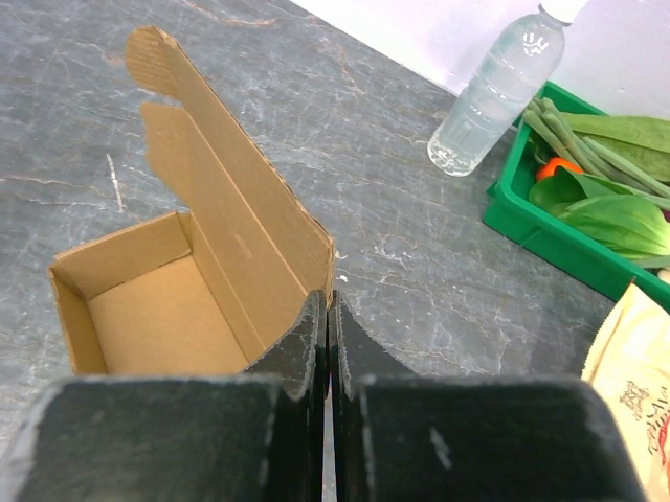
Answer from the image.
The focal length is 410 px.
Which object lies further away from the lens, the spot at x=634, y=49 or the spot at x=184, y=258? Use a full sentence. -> Depth comparison of the spot at x=634, y=49 and the spot at x=184, y=258: the farther is the spot at x=634, y=49.
